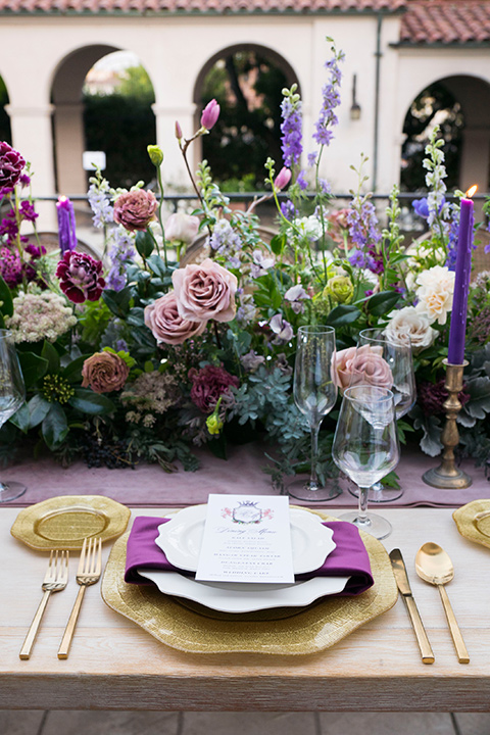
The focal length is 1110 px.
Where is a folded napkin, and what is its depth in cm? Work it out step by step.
Pixel: (331, 567)
Edge pixels: (127, 548), (368, 560)
Apparent size = √((368 − 127)² + (560 − 548)²) = 241 px
Real size ≈ 27.4 cm
Depth = focal length × real size ÷ apparent size = 1110 × 27.4 ÷ 241 = 126.2 cm
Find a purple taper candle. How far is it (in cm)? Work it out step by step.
Pixel: (461, 283)
Edge pixels: (455, 362), (472, 187)
Apparent size = √((472 − 455)² + (362 − 187)²) = 176 px
Real size ≈ 25.1 cm
Depth = focal length × real size ÷ apparent size = 1110 × 25.1 ÷ 176 = 158.3 cm
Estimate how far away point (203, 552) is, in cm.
125.4
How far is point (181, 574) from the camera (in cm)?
123.2
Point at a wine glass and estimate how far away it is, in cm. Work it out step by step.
Pixel: (314, 398)
Edge pixels: (312, 500), (314, 325)
Apparent size = √((314 − 312)² + (500 − 325)²) = 175 px
Real size ≈ 23.9 cm
Depth = focal length × real size ÷ apparent size = 1110 × 23.9 ÷ 175 = 151.6 cm
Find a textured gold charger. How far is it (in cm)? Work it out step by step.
Pixel: (254, 624)
Edge pixels: (111, 607), (395, 601)
Apparent size = √((395 − 111)² + (607 − 601)²) = 284 px
Real size ≈ 30.6 cm
Depth = focal length × real size ÷ apparent size = 1110 × 30.6 ÷ 284 = 119.6 cm
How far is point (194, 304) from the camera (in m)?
1.564
